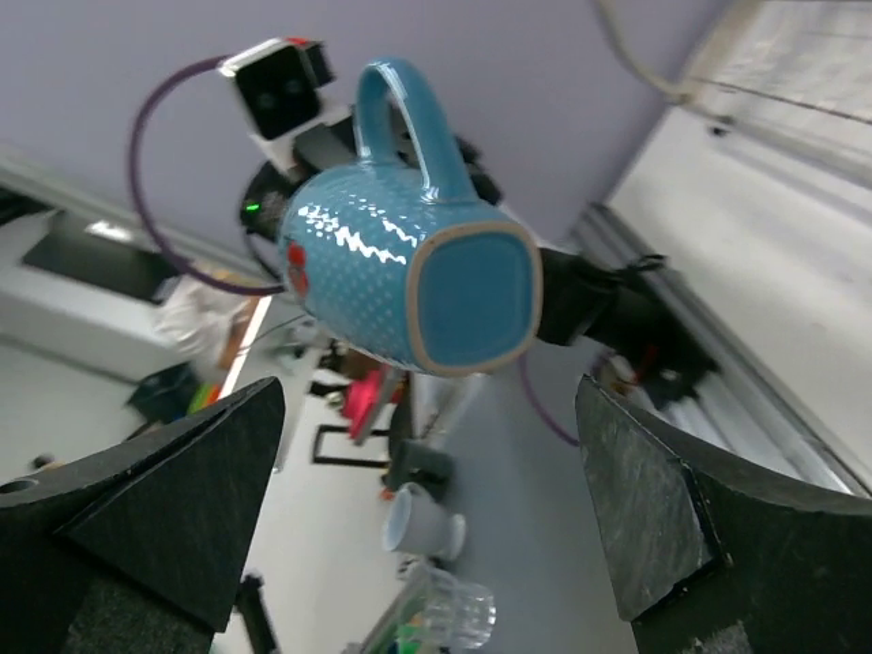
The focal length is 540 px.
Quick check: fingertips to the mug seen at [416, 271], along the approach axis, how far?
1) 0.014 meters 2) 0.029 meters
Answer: 2
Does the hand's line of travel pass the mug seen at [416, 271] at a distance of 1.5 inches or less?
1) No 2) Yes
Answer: 2
